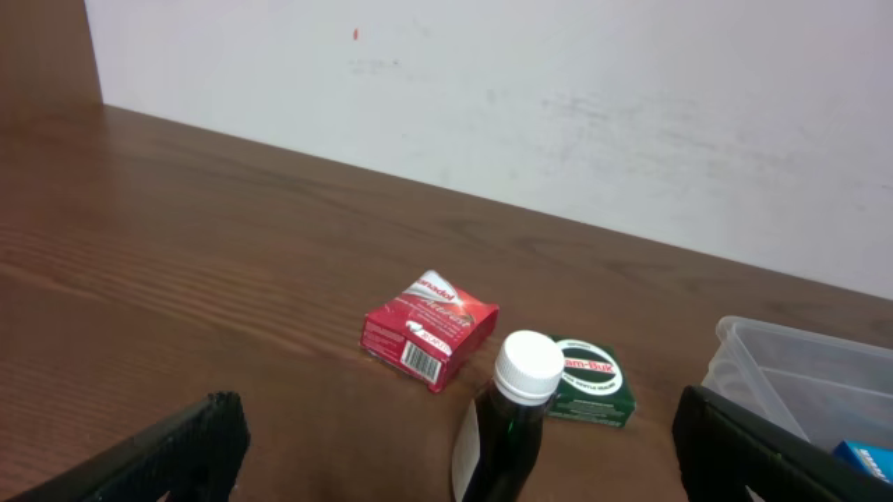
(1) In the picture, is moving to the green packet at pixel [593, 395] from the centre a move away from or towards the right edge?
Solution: towards
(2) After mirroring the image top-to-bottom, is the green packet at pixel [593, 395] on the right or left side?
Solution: right
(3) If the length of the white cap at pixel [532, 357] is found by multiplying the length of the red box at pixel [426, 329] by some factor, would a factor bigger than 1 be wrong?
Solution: yes
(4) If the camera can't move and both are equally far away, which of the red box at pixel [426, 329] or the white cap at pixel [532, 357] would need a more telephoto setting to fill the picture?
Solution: the white cap
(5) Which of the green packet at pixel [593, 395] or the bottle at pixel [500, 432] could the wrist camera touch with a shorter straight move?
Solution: the bottle
